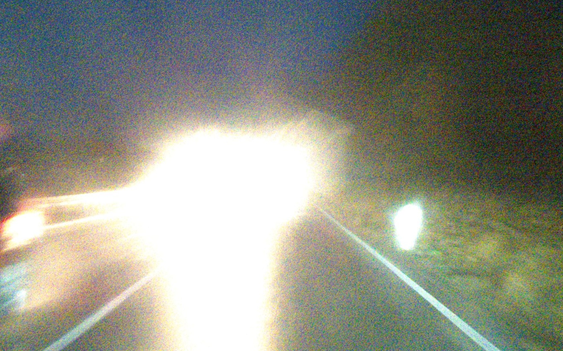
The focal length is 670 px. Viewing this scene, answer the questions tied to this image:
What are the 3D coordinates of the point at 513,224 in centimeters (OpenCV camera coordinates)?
(502, 101, 1432)

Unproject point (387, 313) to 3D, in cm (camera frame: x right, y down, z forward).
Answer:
(117, 144, 730)

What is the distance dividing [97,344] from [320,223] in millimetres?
13882

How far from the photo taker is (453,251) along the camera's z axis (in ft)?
43.0

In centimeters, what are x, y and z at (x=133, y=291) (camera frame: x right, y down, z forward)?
(-191, 143, 873)

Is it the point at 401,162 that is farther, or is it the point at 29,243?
the point at 401,162

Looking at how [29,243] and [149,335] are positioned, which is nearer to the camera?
[149,335]

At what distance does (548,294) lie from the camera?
8959 mm

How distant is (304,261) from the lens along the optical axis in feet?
37.9

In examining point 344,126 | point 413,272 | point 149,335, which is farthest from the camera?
point 344,126

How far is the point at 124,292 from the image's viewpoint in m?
8.54

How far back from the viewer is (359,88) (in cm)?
3261

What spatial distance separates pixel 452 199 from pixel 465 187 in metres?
0.97

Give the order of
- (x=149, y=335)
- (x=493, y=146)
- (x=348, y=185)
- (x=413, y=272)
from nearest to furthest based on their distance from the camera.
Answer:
(x=149, y=335) → (x=413, y=272) → (x=493, y=146) → (x=348, y=185)

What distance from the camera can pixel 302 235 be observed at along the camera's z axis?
16361 millimetres

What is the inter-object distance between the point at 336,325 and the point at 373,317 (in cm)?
55

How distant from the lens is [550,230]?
1225 cm

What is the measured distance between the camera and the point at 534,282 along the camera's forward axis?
939 centimetres

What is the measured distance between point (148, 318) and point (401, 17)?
19063 millimetres

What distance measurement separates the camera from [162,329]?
667cm

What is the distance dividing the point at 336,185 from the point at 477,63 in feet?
112

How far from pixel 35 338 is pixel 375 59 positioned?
94.9ft

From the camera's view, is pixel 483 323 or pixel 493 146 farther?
pixel 493 146
